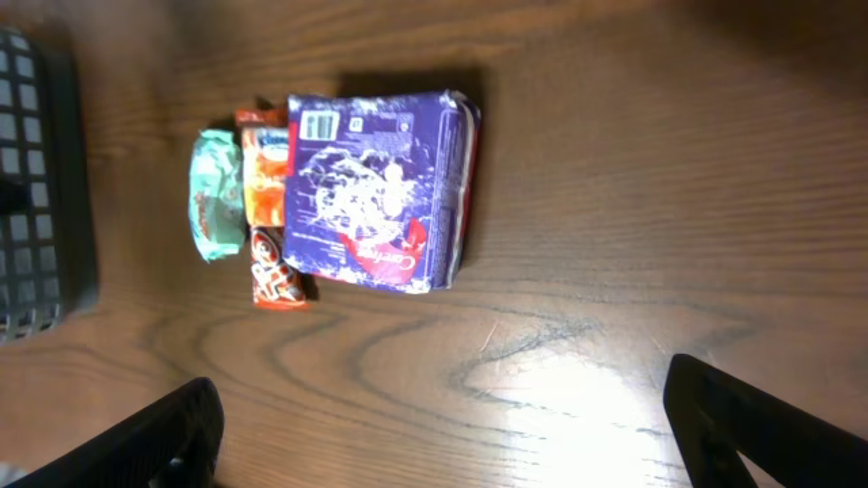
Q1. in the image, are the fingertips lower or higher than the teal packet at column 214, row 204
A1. Lower.

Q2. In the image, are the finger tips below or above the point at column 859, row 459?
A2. Above.

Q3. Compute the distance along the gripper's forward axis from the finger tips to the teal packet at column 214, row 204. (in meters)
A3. 0.282 m.

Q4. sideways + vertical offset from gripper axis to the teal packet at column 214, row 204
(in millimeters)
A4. Left by 186 mm and down by 55 mm.

